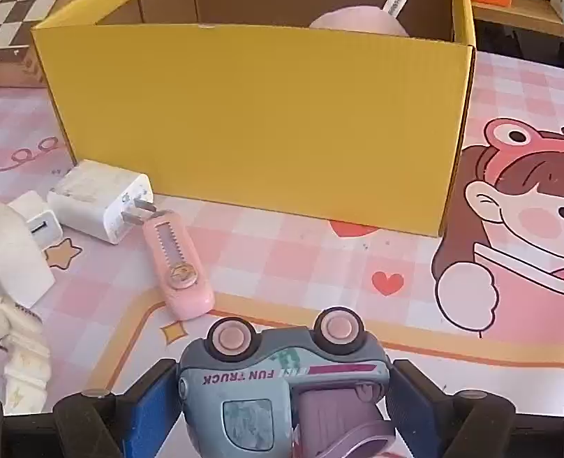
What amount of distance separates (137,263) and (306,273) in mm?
96

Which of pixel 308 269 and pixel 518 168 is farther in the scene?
pixel 518 168

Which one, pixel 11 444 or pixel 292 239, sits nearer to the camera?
pixel 11 444

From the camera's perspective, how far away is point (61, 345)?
0.815ft

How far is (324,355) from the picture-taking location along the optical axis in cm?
12.4

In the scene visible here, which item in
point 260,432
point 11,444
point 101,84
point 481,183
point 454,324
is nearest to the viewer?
point 11,444

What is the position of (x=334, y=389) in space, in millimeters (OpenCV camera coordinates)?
(13, 39, 122)

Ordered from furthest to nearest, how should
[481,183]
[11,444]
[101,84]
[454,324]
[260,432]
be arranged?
[481,183] > [101,84] > [454,324] > [260,432] > [11,444]

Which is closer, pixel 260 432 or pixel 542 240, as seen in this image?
pixel 260 432

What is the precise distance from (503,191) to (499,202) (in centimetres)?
1.2

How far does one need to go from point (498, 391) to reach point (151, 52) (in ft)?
0.771

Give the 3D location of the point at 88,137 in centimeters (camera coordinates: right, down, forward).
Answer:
(-12.0, -5.8, 30.7)

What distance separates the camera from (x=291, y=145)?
0.882 ft

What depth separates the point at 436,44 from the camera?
0.681ft

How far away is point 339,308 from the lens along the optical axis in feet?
0.428

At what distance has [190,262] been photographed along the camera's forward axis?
0.265 m

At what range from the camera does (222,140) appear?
280mm

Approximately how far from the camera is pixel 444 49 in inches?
8.18

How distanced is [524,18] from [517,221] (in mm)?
267

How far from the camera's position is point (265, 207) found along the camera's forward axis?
30.8 cm

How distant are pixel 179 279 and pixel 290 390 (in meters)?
0.143

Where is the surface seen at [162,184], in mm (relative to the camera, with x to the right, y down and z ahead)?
(-75, -28, 319)

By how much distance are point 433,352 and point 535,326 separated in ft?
0.191
